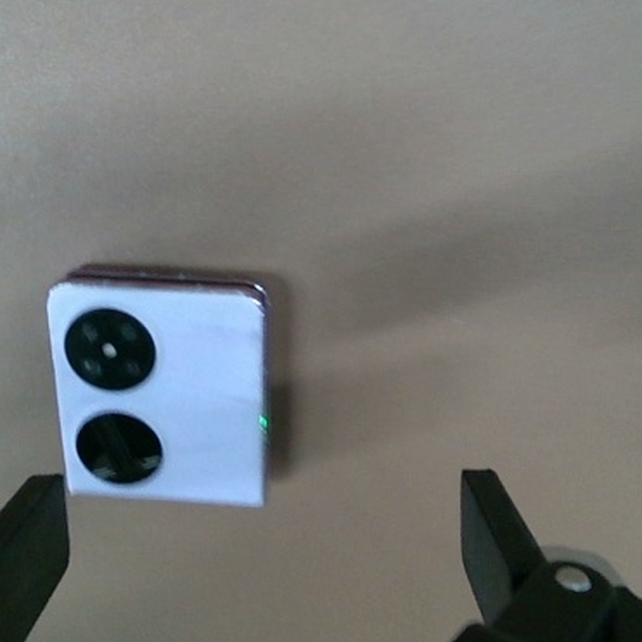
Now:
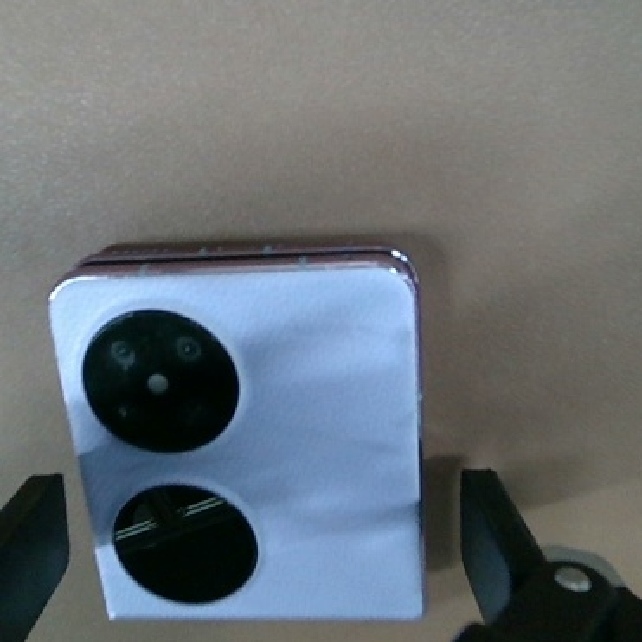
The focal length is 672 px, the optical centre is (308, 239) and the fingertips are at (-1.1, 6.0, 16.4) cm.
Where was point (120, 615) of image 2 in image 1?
[77, 491]
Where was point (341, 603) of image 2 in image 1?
[213, 492]
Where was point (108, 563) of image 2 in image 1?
[71, 456]
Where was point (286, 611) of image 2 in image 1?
[179, 495]
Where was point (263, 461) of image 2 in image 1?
[169, 403]
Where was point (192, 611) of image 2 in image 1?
[122, 491]
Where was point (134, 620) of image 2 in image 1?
[86, 496]
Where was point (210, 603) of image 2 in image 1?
[133, 486]
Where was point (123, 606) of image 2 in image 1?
[79, 485]
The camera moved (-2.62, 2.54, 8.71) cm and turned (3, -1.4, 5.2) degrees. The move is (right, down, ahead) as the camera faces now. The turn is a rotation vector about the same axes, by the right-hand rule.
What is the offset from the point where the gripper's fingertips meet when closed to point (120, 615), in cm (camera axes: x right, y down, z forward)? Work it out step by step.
Same point in image 1: (77, 491)
Lens distortion: small
With the camera's turn undone = (77, 491) rotated by (-3, 1.4, -5.2) degrees = (116, 549)
Disparity in y = 549 - 615 = -66 px
Pixels from centre = 549 - 239 = 310 px
Depth = (focal length * move down - pixels from centre * move ahead) / disparity = (672 * 2.54 - 310 * 8.71) / (-66) = (1706.88 - 2700.1) / (-66) = -993.22 / (-66) = 15.0 cm
Right of the camera = (x - centre x) * depth / focal length = (120 - 308) * 15.0 / 672 = -4.2 cm
Down from the camera = (y - centre y) * depth / focal length = (615 - 239) * 15.0 / 672 = 8.4 cm
Offset = (right, down, depth) - fingertips = (-4.2, 8.4, 15.0) - (-1.1, 6.0, 16.4) = (-3.1, 2.4, -1.4) cm
Between the fingers? no
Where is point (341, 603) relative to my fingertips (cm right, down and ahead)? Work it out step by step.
Same point in image 1: (213, 492)
Lens distortion: small
With the camera's turn undone = (213, 492) rotated by (-3, 1.4, -5.2) degrees = (253, 539)
Disparity in x = 253 - 341 = -88 px
Pixels from centre = 253 - 308 = -55 px
Depth = (focal length * move right - pixels from centre * move ahead) / disparity = (672 * (-2.62) - (-55) * 8.71) / (-88) = (-1760.64 - (-479.05)) / (-88) = -1281.59 / (-88) = 14.6 cm
Right of the camera = (x - centre x) * depth / focal length = (341 - 308) * 14.6 / 672 = 0.7 cm
Down from the camera = (y - centre y) * depth / focal length = (603 - 239) * 14.6 / 672 = 7.9 cm
Offset = (right, down, depth) - fingertips = (0.7, 7.9, 14.6) - (-1.1, 6.0, 16.4) = (1.8, 1.9, -1.8) cm
Between the fingers? maybe
